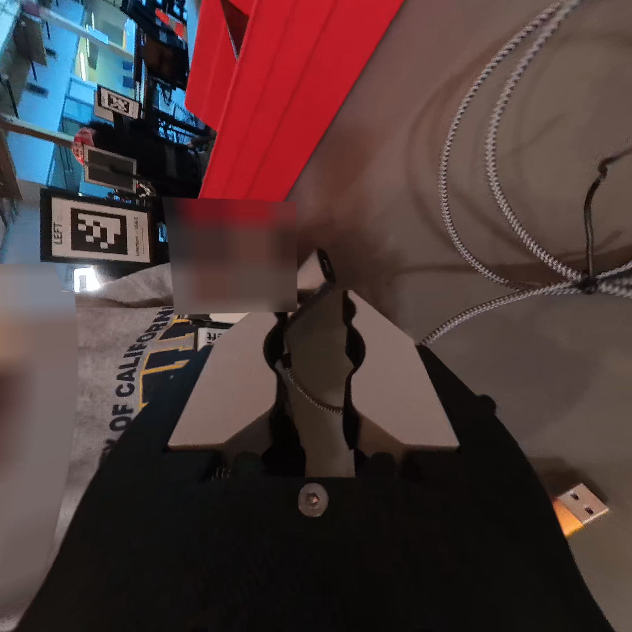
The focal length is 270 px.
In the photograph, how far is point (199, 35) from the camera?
0.323m

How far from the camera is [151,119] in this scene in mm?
2979

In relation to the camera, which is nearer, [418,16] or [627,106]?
[627,106]

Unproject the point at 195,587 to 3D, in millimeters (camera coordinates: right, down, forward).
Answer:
(-18, 41, 40)

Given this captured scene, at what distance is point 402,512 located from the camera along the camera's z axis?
0.048 metres

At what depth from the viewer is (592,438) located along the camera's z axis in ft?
0.386

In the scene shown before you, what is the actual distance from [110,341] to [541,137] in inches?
17.20

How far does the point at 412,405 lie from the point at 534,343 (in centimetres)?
10.6

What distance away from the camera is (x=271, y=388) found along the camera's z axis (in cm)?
7.8

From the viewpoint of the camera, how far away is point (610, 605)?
112 millimetres

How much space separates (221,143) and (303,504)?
0.952 feet

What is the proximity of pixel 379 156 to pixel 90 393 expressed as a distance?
15.25 inches

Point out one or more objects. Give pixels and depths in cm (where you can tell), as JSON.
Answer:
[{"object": "grey shirt", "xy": [113, 342], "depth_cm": 33.0}, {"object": "red box", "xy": [273, 85], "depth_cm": 21.9}, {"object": "braided grey cable", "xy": [314, 400]}]

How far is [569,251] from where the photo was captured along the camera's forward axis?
0.125 m

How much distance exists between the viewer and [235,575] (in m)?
0.041

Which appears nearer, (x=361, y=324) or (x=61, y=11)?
(x=361, y=324)

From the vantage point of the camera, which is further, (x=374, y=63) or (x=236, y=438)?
(x=374, y=63)

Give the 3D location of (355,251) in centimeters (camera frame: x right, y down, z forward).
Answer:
(3.6, -5.8, 24.1)
